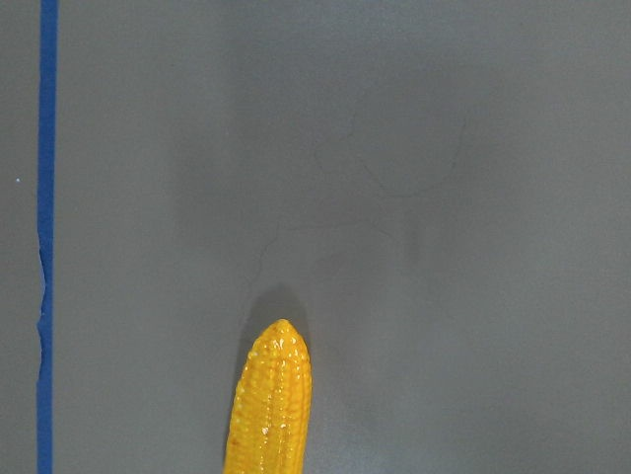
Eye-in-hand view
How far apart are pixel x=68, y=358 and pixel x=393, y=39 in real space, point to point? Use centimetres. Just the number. 26.9
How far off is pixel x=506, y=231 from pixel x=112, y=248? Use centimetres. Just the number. 22.9
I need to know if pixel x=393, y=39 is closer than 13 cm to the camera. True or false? false
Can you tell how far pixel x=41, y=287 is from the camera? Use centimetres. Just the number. 27.3
